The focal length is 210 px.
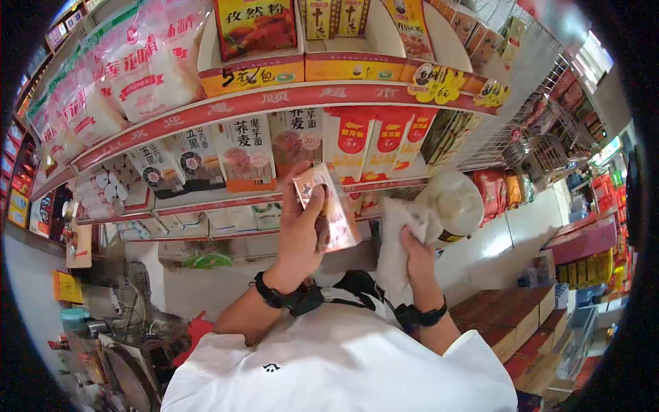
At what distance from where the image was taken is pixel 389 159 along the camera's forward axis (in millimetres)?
509

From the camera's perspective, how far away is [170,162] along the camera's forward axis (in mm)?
456

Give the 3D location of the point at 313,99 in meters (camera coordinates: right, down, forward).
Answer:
(-0.013, -0.134, 0.260)

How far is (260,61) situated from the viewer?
186mm

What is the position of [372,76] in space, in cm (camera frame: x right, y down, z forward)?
(6.4, -15.6, 22.9)

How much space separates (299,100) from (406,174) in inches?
17.88

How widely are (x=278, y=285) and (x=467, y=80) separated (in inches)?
16.75

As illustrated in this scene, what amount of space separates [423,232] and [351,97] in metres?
0.233

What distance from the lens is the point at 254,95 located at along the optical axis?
0.232 m

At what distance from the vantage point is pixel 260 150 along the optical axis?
0.476 meters

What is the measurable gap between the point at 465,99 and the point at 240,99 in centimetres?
34.8

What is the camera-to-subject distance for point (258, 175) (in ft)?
1.709

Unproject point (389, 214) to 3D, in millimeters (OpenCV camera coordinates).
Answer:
(102, 23, 311)

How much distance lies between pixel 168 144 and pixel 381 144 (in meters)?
0.536

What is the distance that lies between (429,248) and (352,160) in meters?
0.265

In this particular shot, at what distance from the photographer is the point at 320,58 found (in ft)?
0.646

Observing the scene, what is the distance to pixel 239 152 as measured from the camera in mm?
474

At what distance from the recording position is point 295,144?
1.675 ft
